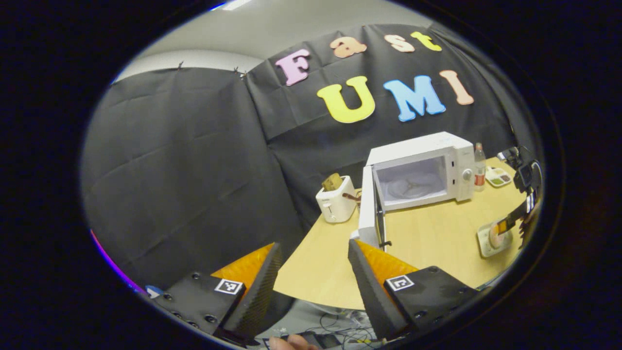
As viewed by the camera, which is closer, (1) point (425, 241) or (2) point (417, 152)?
(1) point (425, 241)

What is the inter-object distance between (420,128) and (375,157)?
20.44 inches

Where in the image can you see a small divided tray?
[498, 177]

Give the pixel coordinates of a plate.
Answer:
(483, 242)

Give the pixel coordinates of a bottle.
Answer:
(479, 168)

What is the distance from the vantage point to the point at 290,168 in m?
1.172

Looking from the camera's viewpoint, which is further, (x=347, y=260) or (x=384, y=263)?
(x=347, y=260)

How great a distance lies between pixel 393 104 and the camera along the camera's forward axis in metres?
0.782

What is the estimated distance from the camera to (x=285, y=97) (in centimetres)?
102.1

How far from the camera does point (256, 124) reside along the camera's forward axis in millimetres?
1092

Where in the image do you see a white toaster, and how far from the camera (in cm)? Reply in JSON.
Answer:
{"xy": [336, 204], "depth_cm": 68.0}

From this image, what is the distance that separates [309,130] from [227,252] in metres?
1.010

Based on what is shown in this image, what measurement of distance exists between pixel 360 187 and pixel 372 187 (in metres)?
0.679

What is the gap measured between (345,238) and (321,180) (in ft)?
1.987

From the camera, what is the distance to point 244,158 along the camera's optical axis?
92.9 centimetres

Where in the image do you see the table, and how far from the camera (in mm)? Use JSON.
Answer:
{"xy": [427, 238], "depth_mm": 378}

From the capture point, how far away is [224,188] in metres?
0.761

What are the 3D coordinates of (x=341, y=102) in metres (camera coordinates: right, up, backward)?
(0.202, 0.563, -0.896)

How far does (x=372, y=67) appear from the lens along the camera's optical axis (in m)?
0.720

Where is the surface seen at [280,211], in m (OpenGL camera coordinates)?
(-0.211, -0.266, -1.053)

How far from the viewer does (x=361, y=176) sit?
3.367 ft

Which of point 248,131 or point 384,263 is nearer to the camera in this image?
point 384,263

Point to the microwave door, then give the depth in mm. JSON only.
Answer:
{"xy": [371, 213], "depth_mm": 282}
